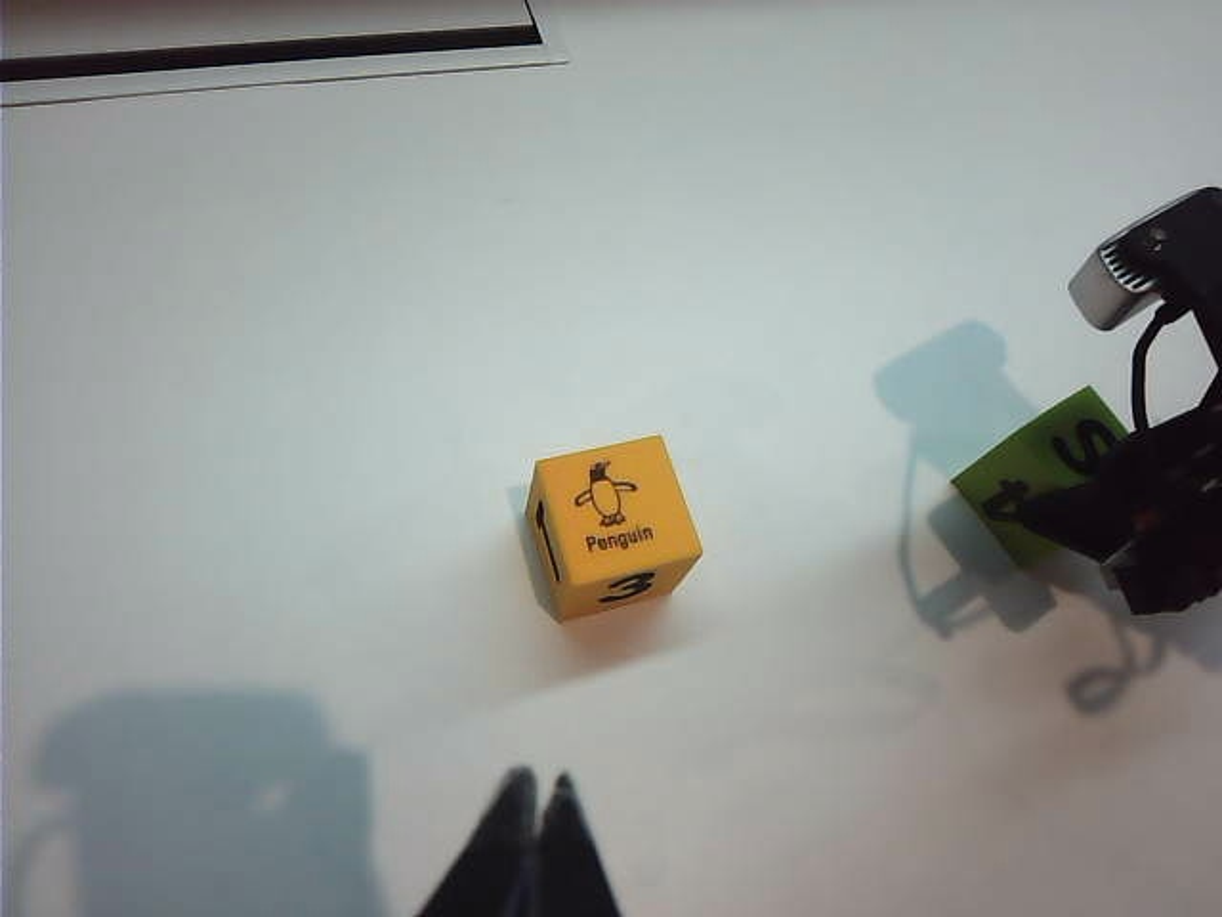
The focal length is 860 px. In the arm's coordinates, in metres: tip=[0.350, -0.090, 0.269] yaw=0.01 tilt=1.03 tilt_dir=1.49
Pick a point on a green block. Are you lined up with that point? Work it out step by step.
Green block: pixel (1051, 453)
Going straight down, the gripper lands at: (491, 905)
Error right in the picture ≈ 0.218 m
Error up in the picture ≈ 0.174 m
Picture right, in the arm's axes = (cos(yaw), sin(yaw)) = (cos(0.01), sin(0.01)) = (1.000, 0.010)
Picture up, in the arm's axes = (-sin(yaw), cos(yaw)) = (-0.010, 1.000)
Move = error right × picture right + error up × picture up = 0.218 × (1.000, 0.010) + 0.174 × (-0.010, 1.000) = (0.216, 0.176) m
Target = tip + move = (0.350, -0.090) + (0.216, 0.176) = (0.566, 0.086) m
Length of the move = √(0.216² + 0.176²) = 0.279 m
Lined up (within 0.02 m)? 0.279 ≥ 0.02, so no
